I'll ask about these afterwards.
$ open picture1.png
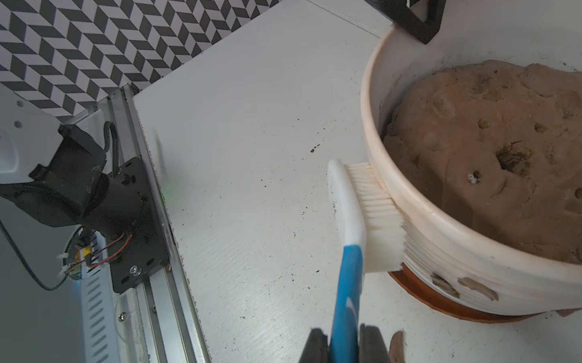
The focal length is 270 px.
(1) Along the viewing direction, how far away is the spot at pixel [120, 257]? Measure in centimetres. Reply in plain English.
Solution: The range from the camera to the spot at pixel [120, 257] is 36.5 centimeters.
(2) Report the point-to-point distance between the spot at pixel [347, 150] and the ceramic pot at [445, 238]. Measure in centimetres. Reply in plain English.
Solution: The distance from the spot at pixel [347, 150] to the ceramic pot at [445, 238] is 23.7 centimeters.
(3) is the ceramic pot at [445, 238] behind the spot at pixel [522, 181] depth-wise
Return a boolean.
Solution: false
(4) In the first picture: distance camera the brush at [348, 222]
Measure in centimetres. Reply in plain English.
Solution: Judging by eye, the brush at [348, 222] is 11.8 centimeters from the camera.
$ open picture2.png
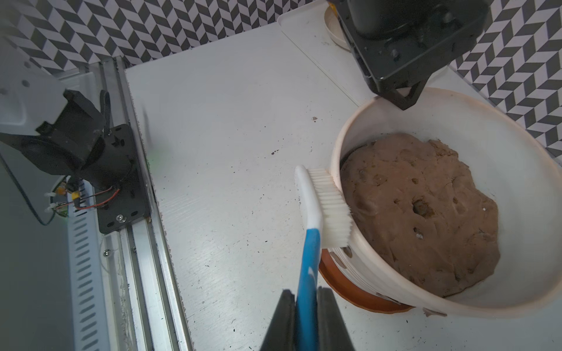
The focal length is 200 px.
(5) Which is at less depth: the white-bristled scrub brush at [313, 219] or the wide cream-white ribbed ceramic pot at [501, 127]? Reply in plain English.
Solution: Between the white-bristled scrub brush at [313, 219] and the wide cream-white ribbed ceramic pot at [501, 127], the one that comes first in depth is the white-bristled scrub brush.
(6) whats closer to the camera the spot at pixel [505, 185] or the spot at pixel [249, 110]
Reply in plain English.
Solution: Of the spot at pixel [249, 110] and the spot at pixel [505, 185], the one nearer the lens is the spot at pixel [505, 185].
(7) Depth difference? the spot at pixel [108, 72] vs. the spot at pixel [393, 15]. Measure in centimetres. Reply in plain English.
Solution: Taking the spot at pixel [393, 15] as the reference, the spot at pixel [108, 72] is farther away by 30.8 centimeters.
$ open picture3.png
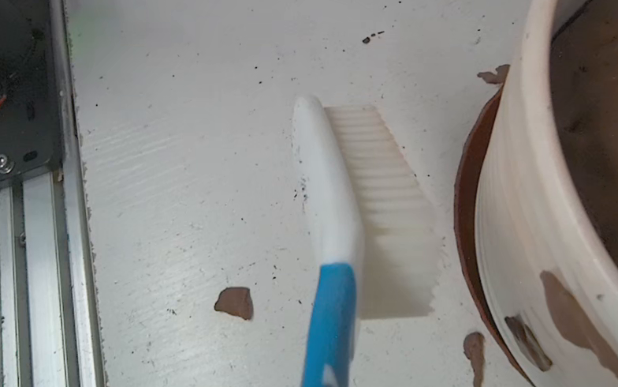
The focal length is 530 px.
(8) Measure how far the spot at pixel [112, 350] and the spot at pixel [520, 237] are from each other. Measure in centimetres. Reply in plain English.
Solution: The Euclidean distance from the spot at pixel [112, 350] to the spot at pixel [520, 237] measures 23.9 centimeters.
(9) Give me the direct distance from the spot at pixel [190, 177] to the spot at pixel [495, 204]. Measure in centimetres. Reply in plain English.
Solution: The segment joining the spot at pixel [190, 177] and the spot at pixel [495, 204] has a length of 20.4 centimeters.
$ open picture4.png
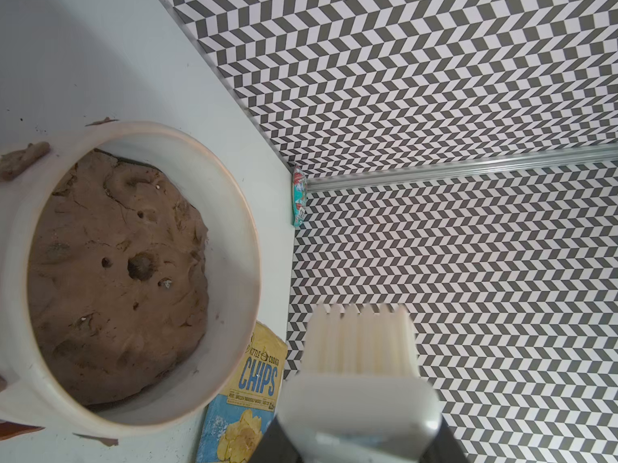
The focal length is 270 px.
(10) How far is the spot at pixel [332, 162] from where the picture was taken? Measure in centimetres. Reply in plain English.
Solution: In camera coordinates, the spot at pixel [332, 162] has a depth of 81.2 centimeters.
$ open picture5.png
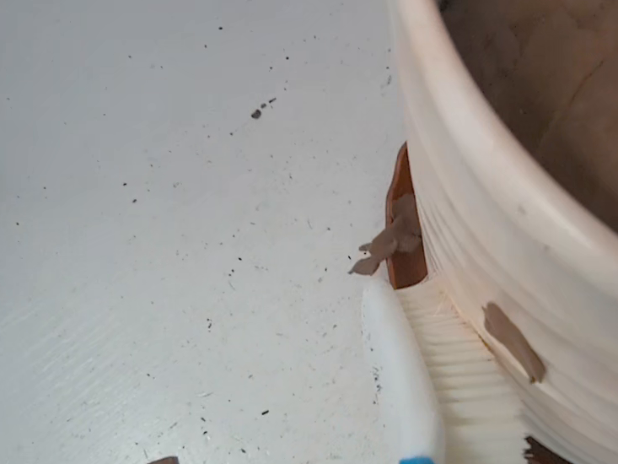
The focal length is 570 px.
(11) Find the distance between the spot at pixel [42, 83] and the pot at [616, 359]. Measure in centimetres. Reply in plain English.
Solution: A straight line from the spot at pixel [42, 83] to the pot at [616, 359] would be 34.4 centimeters long.
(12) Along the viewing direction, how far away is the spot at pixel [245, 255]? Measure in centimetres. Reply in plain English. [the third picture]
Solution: Along the camera's viewing axis, the spot at pixel [245, 255] is 31.8 centimeters out.
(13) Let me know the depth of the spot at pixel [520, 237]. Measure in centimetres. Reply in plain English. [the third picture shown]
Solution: The camera sees the spot at pixel [520, 237] at a depth of 16.5 centimeters.
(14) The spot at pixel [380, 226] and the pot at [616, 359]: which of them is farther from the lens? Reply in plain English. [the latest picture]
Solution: In terms of distance to the camera, between the spot at pixel [380, 226] and the pot at [616, 359] the larger belongs to the spot at pixel [380, 226].
